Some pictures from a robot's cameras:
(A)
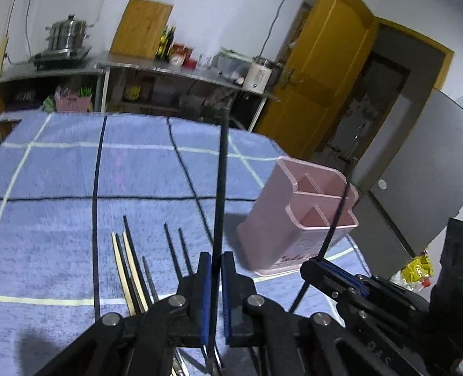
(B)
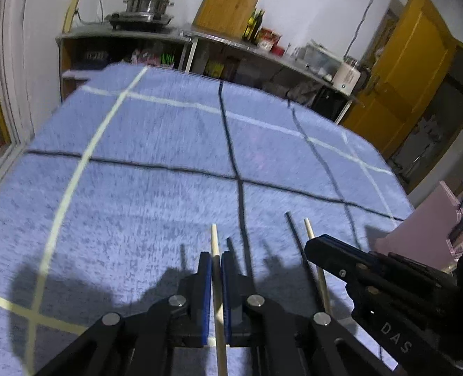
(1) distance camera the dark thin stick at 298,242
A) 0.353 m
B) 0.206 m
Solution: B
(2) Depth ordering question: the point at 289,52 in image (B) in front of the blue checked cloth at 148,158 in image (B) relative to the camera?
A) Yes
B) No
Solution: B
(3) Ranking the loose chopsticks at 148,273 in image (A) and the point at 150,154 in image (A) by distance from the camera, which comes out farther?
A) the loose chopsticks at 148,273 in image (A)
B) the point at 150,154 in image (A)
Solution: B
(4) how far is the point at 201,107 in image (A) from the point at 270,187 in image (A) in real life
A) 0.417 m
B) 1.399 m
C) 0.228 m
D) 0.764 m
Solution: B
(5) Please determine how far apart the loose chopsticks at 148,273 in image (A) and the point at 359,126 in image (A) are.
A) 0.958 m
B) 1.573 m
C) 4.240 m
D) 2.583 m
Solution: C
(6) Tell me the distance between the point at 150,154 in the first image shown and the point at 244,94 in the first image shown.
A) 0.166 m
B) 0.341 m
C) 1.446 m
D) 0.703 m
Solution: C
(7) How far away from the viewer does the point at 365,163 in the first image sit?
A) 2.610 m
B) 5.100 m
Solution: A
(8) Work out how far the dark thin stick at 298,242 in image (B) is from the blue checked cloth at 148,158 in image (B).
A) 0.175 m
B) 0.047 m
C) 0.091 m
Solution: A
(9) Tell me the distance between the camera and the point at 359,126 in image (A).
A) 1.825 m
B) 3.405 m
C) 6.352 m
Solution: B
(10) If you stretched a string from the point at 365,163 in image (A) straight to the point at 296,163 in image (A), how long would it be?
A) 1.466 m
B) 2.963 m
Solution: B
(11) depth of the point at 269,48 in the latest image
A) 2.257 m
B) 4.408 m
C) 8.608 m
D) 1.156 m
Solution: D
